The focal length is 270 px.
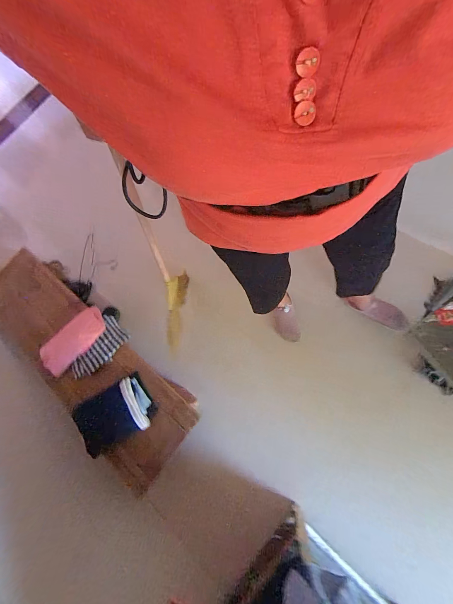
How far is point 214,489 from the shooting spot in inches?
40.00

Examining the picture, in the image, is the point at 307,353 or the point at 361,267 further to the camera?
the point at 307,353

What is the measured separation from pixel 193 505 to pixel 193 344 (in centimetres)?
62.0

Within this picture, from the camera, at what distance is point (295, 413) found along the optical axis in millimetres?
1204

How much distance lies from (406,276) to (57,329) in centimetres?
157.8

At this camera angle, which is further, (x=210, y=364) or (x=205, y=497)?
(x=210, y=364)

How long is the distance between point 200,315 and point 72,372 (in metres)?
0.592

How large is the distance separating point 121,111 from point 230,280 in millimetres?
1197

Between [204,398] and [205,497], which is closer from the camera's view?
[205,497]

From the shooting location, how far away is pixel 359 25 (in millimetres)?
129

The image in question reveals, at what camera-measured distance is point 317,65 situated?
5.74 inches

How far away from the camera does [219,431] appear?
3.759ft

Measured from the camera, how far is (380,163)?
0.188 meters

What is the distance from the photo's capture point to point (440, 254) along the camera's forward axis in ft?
3.664

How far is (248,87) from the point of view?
0.498ft

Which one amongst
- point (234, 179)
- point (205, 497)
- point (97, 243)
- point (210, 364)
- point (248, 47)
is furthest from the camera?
point (97, 243)

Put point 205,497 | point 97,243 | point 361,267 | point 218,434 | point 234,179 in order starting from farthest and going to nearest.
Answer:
point 97,243 → point 218,434 → point 205,497 → point 361,267 → point 234,179

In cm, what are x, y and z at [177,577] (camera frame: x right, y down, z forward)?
(-15.4, 86.6, 84.7)

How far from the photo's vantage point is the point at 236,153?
175 millimetres

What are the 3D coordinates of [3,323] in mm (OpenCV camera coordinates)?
(-958, 94, 1159)

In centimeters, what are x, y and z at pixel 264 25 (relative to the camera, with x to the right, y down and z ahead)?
(1.9, -13.8, 13.4)

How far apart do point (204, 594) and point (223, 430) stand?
479 mm

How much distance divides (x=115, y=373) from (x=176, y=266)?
0.552 metres
